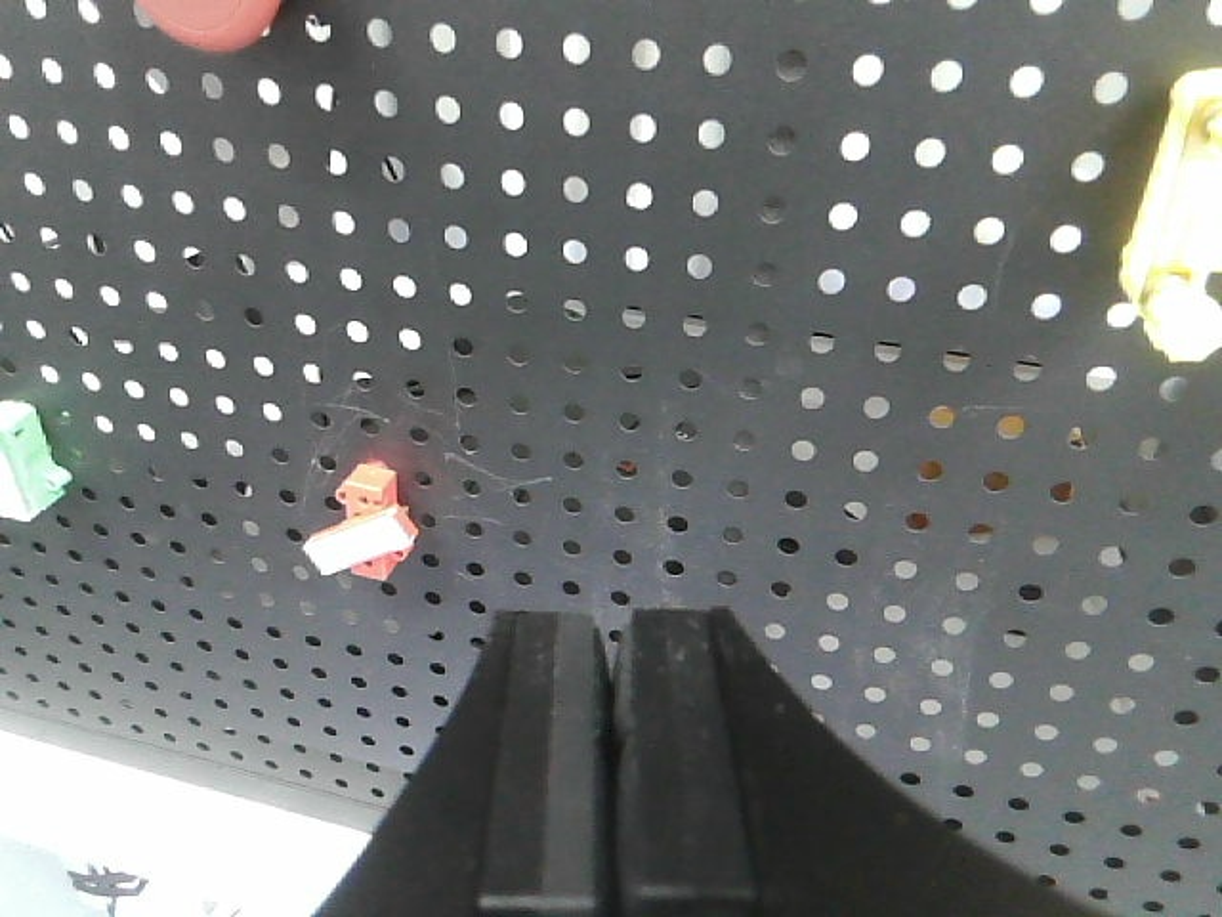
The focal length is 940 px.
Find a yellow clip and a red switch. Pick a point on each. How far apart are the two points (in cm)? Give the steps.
Yellow clip: pixel (1175, 218), depth ≈ 18.6 cm
Red switch: pixel (365, 526), depth ≈ 28.3 cm
Offset in the image plane ≈ 19.6 cm
Depth offset = 28.3 − 18.6 = 9.7 cm
Straight-line distance = √(offset in the image plane² + depth offset²) = √(19.6² + 9.7²) = 21.9 cm
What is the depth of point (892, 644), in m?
0.274
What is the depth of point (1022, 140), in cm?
20.4
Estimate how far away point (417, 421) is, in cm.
28.0
